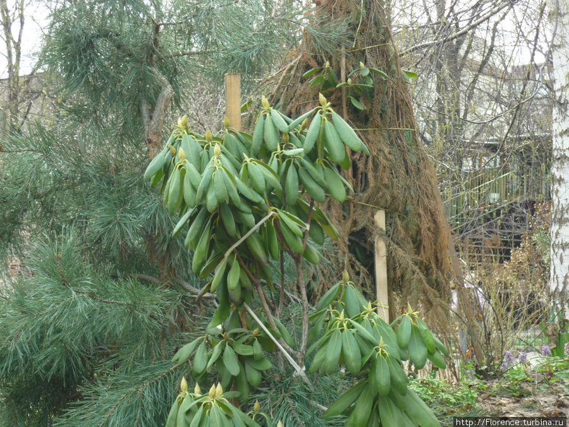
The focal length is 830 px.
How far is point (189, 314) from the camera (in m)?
3.108
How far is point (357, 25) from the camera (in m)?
3.540
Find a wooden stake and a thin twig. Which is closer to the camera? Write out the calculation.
Wooden stake: pixel (381, 269), depth ~ 353.8 cm
Thin twig: pixel (280, 346), depth ~ 258.4 cm
Depths: 258.4 < 353.8
Closer: thin twig
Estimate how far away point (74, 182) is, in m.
3.028
